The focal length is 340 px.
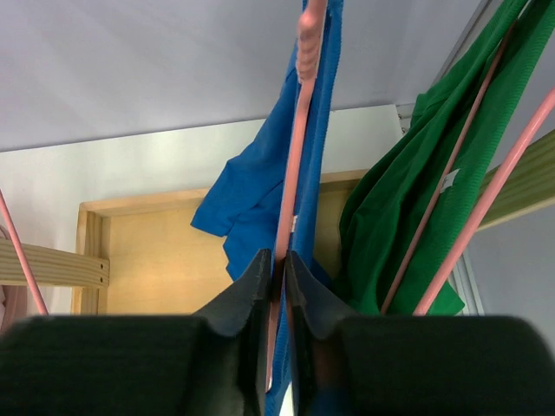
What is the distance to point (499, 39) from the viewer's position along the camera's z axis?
0.22 meters

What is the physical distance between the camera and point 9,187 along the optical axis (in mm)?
630

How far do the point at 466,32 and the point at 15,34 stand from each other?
0.60 m

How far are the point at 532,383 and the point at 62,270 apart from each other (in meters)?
0.53

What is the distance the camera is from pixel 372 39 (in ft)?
1.59

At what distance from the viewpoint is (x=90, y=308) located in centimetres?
53.1

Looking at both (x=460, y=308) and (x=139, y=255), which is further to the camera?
(x=139, y=255)

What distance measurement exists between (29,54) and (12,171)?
301 millimetres

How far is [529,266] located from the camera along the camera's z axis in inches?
17.60

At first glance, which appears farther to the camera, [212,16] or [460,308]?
[460,308]

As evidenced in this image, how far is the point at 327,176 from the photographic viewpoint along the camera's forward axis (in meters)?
0.56

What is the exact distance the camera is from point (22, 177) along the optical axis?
636 mm

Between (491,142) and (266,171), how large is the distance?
337 millimetres

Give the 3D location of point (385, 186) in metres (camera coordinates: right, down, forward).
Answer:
(0.107, -0.026, 0.349)

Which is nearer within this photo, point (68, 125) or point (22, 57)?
point (22, 57)

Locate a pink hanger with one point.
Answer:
[299, 130]

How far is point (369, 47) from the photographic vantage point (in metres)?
0.50

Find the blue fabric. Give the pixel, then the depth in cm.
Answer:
[251, 199], 54.4 cm

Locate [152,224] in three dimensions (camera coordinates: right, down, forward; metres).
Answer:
(-0.224, 0.023, 0.590)
